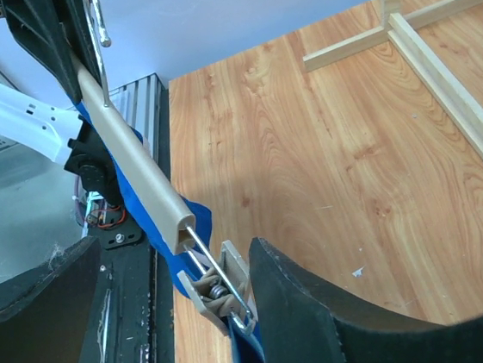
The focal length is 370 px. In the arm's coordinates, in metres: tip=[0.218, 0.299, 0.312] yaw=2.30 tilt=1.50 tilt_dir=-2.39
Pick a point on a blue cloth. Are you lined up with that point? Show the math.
Blue cloth: pixel (252, 349)
Going straight down, the gripper lands at: (202, 276)
Offset right in the image ≈ 0.019 m
Offset up in the image ≈ -0.034 m
Image right, in the arm's axes = (cos(yaw), sin(yaw)) = (cos(2.30), sin(2.30)) = (-0.666, 0.746)
Image up, in the arm's axes = (-sin(yaw), cos(yaw)) = (-0.746, -0.666)
Move = offset right × image right + offset up × image up = 0.019 × (-0.666, 0.746) + (-0.034) × (-0.746, -0.666) = (0.013, 0.037) m
Goal = tip + move = (0.218, 0.299) + (0.013, 0.037) = (0.231, 0.336) m
Length of the move = √(0.013² + 0.037²) = 0.039 m
Lined up (within 0.02 m)? 0.039 ≥ 0.02, so no
